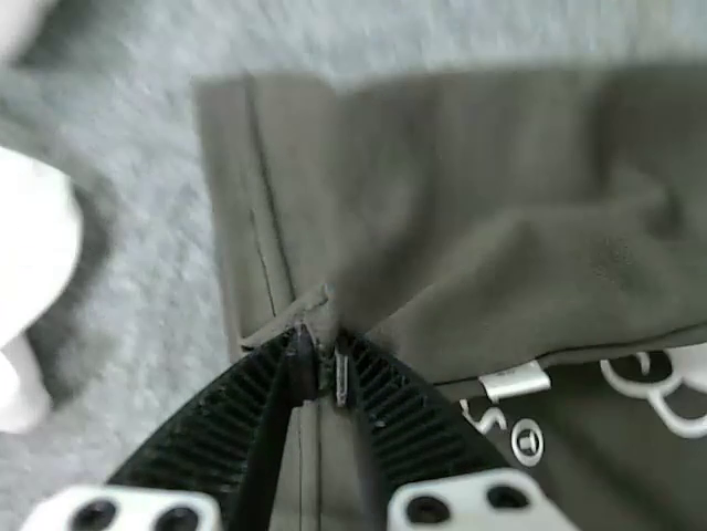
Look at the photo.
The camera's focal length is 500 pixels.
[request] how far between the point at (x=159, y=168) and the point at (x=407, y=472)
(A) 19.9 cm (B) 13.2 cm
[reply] B
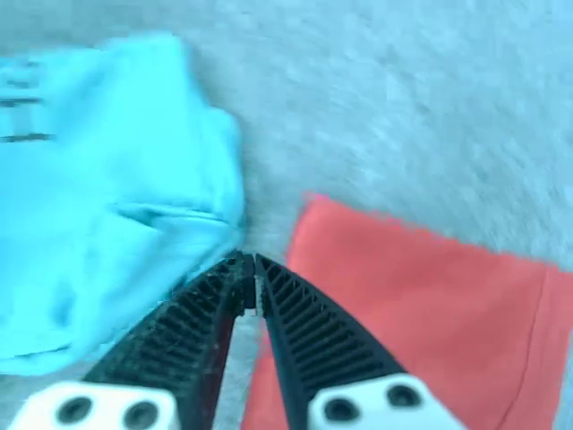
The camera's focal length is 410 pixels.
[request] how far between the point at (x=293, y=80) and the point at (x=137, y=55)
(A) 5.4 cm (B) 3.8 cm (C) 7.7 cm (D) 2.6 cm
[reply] C
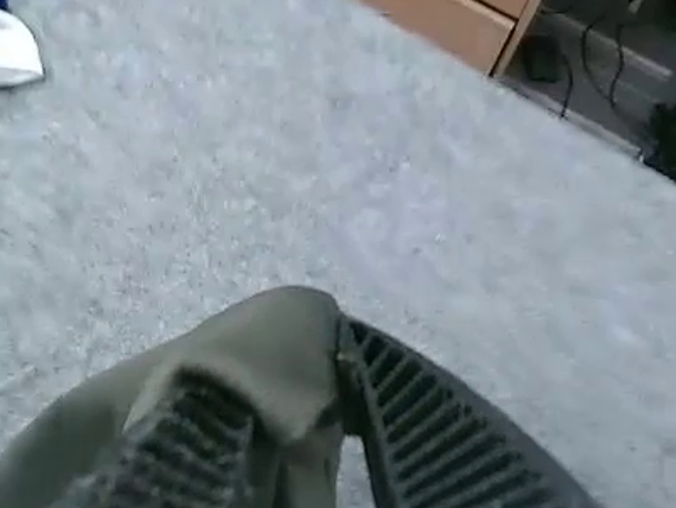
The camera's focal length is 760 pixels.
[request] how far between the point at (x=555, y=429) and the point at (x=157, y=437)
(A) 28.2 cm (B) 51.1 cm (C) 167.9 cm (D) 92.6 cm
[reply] A
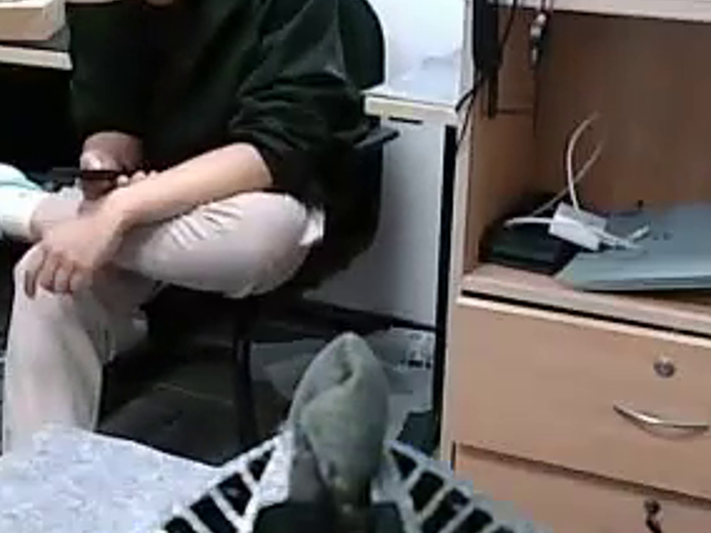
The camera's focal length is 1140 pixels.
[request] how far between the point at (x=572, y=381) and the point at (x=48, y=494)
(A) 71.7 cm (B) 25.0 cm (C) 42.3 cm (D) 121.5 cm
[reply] A
